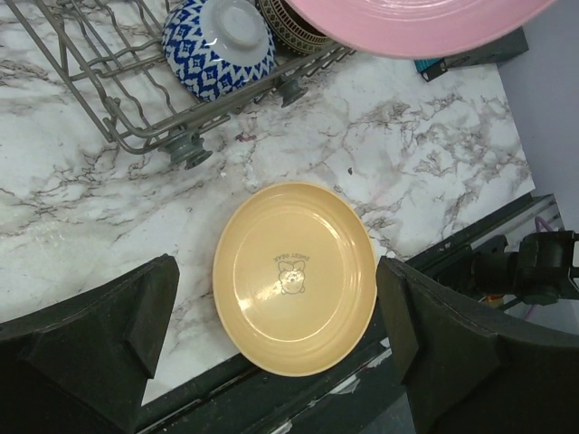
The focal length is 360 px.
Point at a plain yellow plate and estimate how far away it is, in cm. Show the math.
Pixel: (294, 267)
Edge pixels: (294, 183), (294, 375)
Size in the image = 375 − 183 = 192 px
True size ≈ 19.7 cm
Distance = focal length × true size / size in the image = 360 × 19.7 / 192 = 36.9 cm
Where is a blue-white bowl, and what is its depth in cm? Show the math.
Pixel: (218, 41)
Edge pixels: (169, 64), (263, 20)
Size in the image = √((263 − 169)² + (64 − 20)²) = 104 px
True size ≈ 9.9 cm
Distance = focal length × true size / size in the image = 360 × 9.9 / 104 = 34.3 cm
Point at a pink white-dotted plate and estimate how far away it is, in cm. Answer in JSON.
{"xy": [409, 29], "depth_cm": 19.8}
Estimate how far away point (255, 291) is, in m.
0.365
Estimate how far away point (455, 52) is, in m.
0.195
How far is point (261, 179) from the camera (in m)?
0.391
